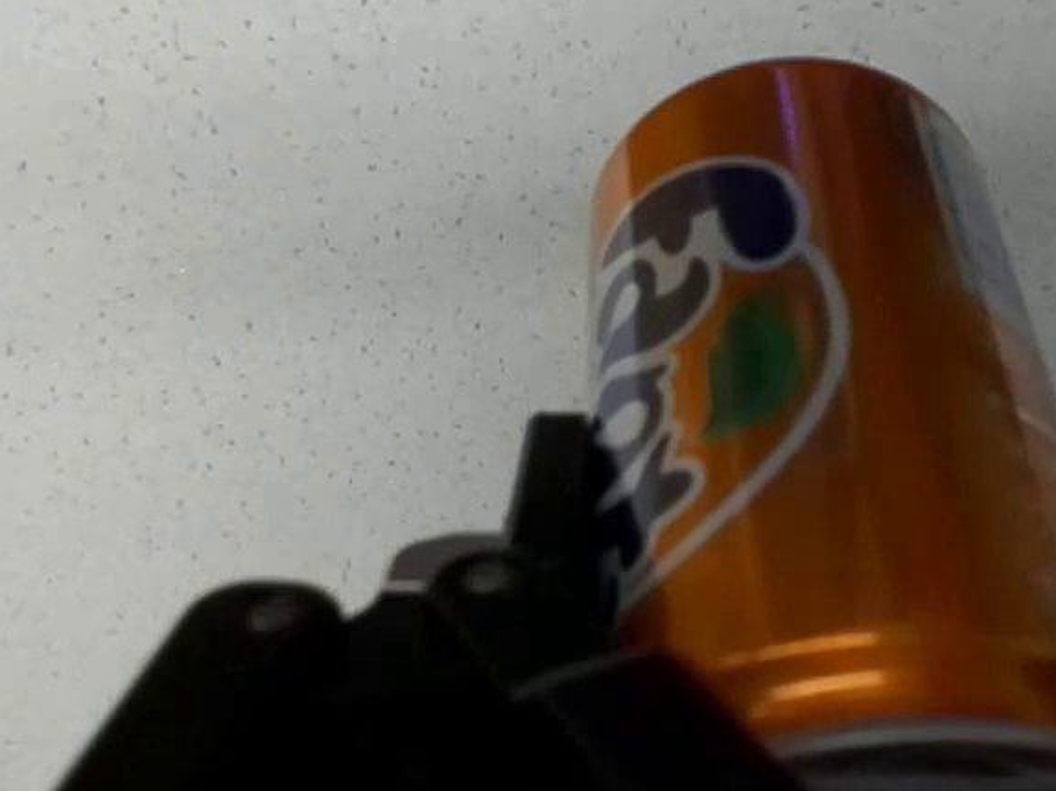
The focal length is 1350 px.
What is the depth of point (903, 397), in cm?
13.5
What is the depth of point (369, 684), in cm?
11.6
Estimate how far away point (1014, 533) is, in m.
0.127
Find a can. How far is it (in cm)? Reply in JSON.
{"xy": [841, 509], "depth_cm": 12.6}
